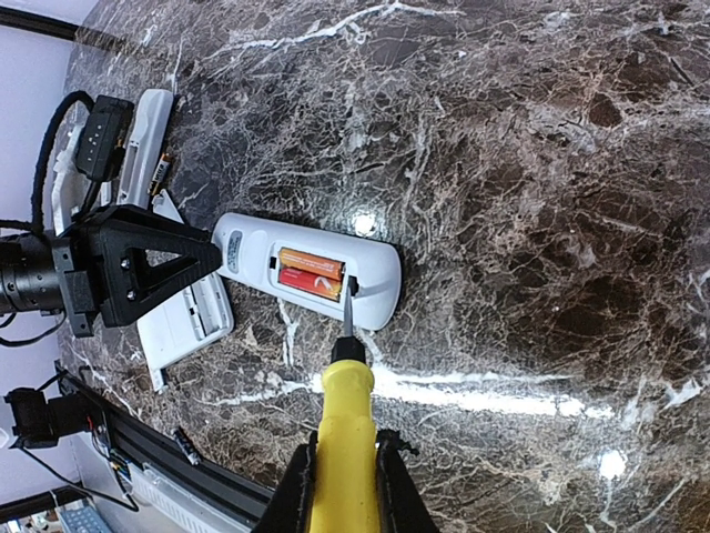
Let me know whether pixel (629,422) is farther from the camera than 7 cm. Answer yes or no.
Yes.

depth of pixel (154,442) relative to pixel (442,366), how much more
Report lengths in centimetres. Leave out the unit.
17.6

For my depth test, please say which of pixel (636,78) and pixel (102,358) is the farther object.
pixel (102,358)

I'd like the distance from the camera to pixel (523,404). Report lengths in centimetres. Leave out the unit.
16.3

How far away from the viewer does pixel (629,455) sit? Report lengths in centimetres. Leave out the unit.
13.1

